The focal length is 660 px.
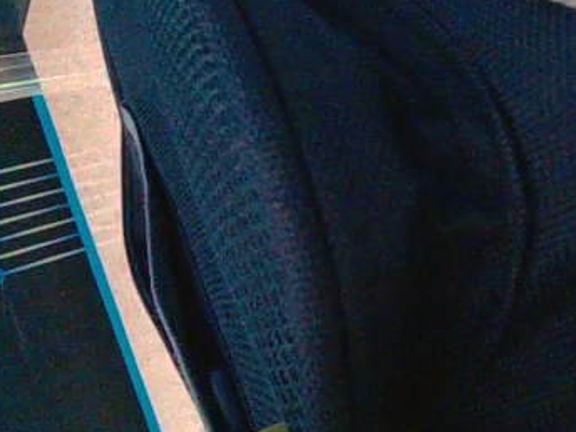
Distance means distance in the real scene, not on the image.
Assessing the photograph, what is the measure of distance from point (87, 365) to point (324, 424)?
722 millimetres

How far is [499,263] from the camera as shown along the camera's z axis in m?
0.09

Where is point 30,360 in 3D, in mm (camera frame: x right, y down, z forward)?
(-277, 157, 723)

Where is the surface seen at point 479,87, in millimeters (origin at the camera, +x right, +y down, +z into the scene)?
(26, -17, 88)

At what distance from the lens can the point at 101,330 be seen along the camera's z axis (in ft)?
2.50

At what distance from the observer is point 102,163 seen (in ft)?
1.90

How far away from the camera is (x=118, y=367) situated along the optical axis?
2.492 feet

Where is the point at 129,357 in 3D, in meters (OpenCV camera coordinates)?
(-0.180, 0.162, 0.760)

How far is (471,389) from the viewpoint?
0.09 metres

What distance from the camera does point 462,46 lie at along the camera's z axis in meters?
0.09

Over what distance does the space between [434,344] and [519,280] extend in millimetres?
16

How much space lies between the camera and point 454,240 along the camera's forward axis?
0.09m

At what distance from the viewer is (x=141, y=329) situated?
62.3 cm

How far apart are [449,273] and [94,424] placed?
0.72 metres

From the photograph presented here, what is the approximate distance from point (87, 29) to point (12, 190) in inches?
11.97

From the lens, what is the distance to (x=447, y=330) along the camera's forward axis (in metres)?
0.09
